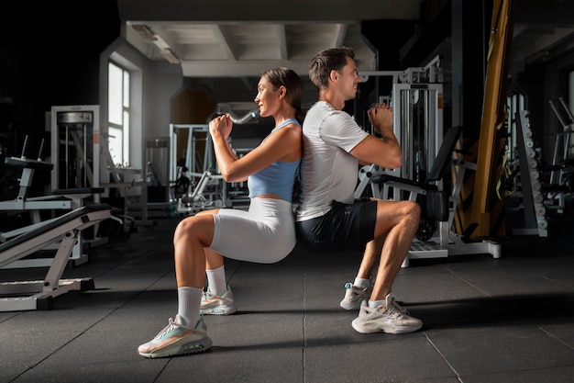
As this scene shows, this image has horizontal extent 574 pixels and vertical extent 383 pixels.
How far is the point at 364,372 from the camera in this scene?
1.44 meters

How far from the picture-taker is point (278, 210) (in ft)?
5.81

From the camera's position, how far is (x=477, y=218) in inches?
160

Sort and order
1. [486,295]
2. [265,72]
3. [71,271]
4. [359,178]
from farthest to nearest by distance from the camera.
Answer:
[359,178] > [71,271] > [486,295] > [265,72]

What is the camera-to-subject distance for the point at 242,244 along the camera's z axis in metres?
1.70

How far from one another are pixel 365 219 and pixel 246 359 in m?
0.64

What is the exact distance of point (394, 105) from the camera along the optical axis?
398cm

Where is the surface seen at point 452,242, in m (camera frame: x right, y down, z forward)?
(1.32, 0.41, 3.96)

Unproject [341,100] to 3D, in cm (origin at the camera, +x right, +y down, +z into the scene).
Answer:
(21, -34, 187)

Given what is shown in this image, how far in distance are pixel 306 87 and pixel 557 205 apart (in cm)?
935

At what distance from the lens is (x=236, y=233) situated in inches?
66.3

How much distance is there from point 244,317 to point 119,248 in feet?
9.38

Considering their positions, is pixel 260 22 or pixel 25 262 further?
pixel 260 22

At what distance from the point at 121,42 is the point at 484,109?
5.81 metres

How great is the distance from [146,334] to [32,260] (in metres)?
2.02

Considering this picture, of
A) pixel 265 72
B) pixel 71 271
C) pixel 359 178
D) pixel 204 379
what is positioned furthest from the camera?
pixel 359 178

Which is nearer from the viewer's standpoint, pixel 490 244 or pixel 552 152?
pixel 490 244

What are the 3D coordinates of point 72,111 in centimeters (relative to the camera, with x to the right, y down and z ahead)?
(-203, -76, 471)

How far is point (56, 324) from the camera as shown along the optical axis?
209cm

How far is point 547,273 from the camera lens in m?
2.96

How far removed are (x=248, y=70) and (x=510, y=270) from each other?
31.8 ft

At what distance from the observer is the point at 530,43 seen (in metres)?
10.9
